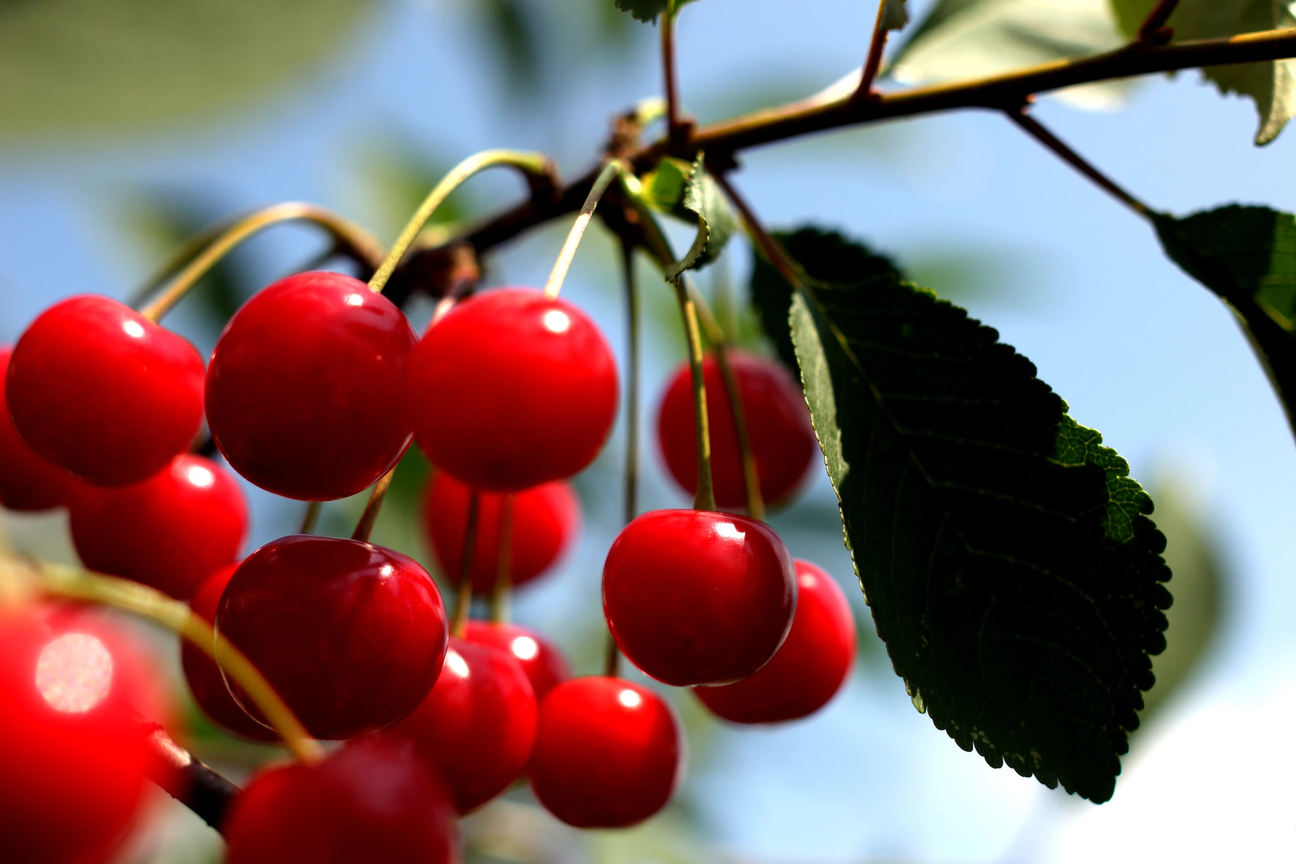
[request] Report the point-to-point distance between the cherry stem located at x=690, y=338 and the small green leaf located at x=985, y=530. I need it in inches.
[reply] 1.4
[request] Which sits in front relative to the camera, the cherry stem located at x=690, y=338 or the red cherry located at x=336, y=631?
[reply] red cherry
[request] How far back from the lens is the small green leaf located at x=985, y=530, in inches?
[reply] 5.2
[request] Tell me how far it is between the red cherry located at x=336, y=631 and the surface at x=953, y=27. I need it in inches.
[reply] 4.8
